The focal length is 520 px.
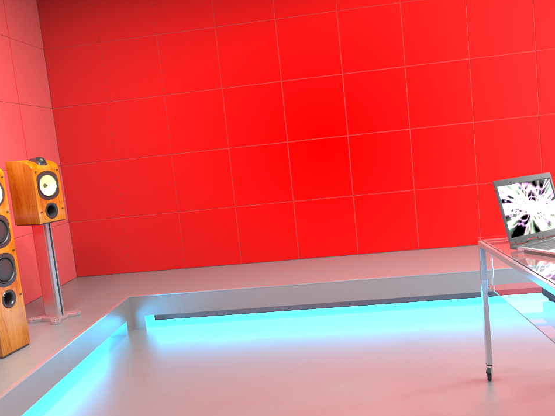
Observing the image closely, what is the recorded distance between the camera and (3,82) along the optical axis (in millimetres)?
3782

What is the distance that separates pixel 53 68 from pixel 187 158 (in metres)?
1.39

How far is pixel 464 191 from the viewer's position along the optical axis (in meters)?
4.25

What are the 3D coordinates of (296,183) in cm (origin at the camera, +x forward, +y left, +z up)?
(435, -16, 21)

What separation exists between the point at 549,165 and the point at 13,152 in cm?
415

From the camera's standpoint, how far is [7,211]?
2810mm

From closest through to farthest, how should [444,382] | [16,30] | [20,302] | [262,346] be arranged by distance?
[444,382] < [20,302] < [262,346] < [16,30]

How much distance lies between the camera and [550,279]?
66.6 inches

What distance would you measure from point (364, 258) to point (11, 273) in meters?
2.57

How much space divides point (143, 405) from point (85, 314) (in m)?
1.06

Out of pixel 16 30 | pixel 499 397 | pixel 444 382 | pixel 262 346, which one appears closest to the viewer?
pixel 499 397

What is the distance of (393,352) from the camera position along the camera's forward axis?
2937 millimetres

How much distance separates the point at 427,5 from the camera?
4095 millimetres

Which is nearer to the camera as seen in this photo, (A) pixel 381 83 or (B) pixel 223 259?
(A) pixel 381 83

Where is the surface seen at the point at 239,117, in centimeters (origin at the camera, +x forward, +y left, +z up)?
(432, 32, 76)

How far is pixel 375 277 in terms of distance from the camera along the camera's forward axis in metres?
3.60

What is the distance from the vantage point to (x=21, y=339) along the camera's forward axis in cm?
286

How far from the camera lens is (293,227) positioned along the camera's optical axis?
14.4ft

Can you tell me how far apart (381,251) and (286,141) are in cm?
121

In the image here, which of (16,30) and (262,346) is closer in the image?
(262,346)

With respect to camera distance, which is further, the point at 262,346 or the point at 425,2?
the point at 425,2

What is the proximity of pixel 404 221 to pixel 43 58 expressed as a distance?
335 cm

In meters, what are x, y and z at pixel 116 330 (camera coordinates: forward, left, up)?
(3.69, 1.15, -0.88)
